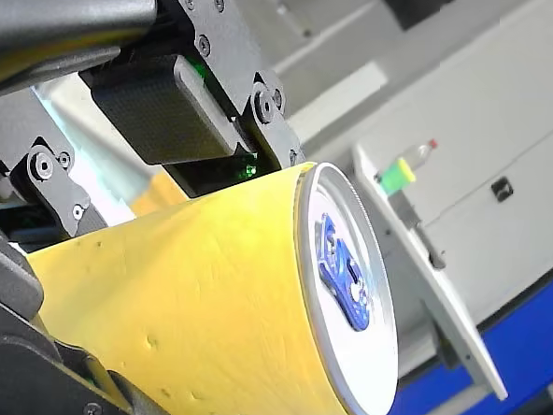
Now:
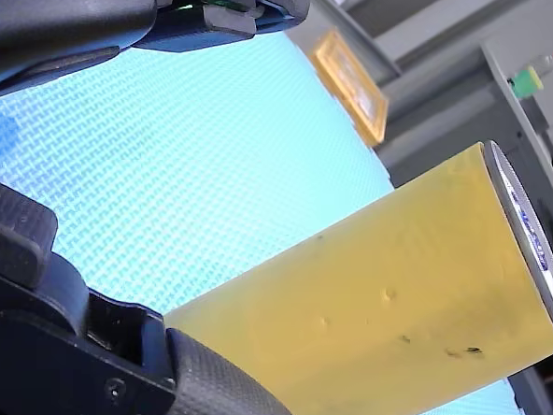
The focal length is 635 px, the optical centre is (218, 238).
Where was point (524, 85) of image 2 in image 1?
[394, 179]
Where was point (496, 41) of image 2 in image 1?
[369, 140]
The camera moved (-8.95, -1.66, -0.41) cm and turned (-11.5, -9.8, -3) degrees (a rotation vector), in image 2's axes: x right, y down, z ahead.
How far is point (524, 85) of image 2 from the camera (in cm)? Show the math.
Same point in image 1: (394, 179)
Lens distortion: too large to triangulate
Estimated depth ~ 149.0 cm
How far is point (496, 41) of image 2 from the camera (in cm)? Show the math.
Same point in image 1: (369, 140)
Lens distortion: too large to triangulate
Estimated depth ~ 205.7 cm
